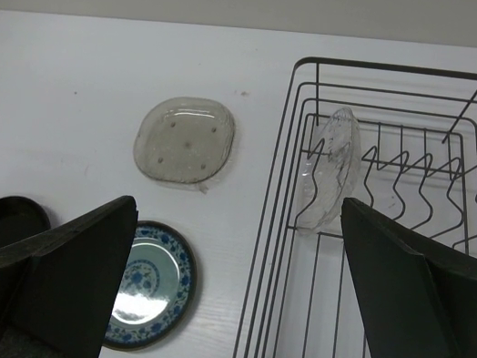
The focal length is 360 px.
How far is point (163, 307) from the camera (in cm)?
42.3
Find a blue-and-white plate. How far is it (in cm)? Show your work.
Position in the image: (158, 281)
Edges: (140, 347), (174, 231)
Apparent span = √((174 - 140)² + (347 - 231)²) = 121 px
Physical span ≈ 13.6 cm
Depth = focal length × physical span / apparent span = 360 × 13.6 / 121 = 40.5 cm
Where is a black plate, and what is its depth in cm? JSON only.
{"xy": [13, 219], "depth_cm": 49.1}
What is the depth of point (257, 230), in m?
0.461
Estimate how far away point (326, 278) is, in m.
0.424
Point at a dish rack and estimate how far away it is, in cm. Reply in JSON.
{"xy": [444, 170], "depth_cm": 46.3}
